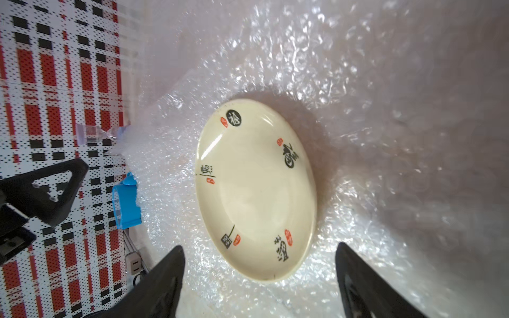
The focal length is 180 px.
Which side of the bubble wrap at (384, 78) would you tap to send it toward the middle of the picture, left or right?
right
Which vertical line of a 3x3 composition grid lies farther from the bubble wrap at (384, 78): left or right?
left
